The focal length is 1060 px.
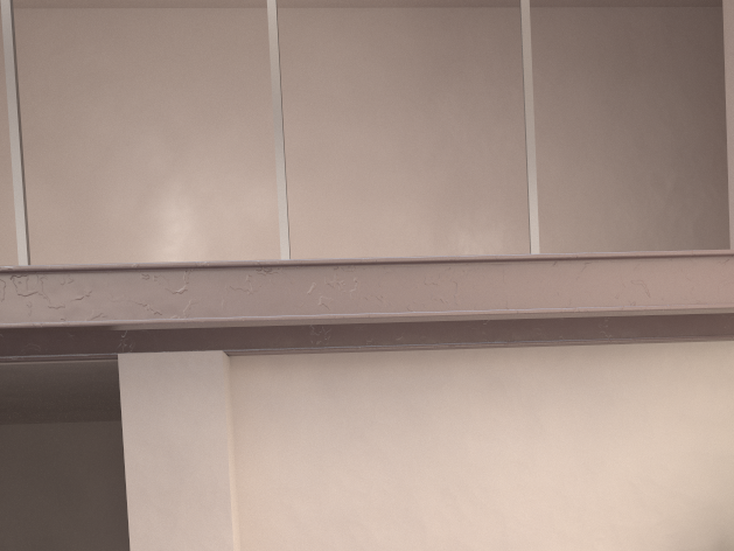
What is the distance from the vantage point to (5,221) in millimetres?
6520

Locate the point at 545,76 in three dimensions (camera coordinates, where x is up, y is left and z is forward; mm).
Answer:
(1124, -1053, 6640)

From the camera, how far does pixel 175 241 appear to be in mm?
6479

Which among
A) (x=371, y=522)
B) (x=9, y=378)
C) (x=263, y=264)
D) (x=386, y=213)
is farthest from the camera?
(x=386, y=213)

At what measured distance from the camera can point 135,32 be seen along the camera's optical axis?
6735mm

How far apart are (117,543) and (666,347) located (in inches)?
152

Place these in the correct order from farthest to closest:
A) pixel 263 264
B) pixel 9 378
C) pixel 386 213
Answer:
pixel 386 213 > pixel 9 378 > pixel 263 264

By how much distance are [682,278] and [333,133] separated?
125 inches

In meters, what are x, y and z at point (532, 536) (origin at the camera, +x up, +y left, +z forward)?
(-1.05, -0.68, 4.29)

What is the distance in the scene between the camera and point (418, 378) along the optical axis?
445cm

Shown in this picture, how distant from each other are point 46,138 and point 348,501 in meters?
3.26

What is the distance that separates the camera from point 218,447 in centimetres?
422

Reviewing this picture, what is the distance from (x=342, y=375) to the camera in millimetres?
4461

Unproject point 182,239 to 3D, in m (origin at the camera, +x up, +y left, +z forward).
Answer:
(0.17, 1.04, 6.48)

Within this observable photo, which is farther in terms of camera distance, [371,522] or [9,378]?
[9,378]

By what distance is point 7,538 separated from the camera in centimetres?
671

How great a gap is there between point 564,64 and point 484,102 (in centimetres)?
52

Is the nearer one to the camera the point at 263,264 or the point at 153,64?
the point at 263,264

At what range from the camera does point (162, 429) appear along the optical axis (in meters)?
4.24

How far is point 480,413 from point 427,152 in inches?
97.6

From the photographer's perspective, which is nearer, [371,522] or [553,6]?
[371,522]

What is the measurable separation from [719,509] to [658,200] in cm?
259

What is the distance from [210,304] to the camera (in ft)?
12.5
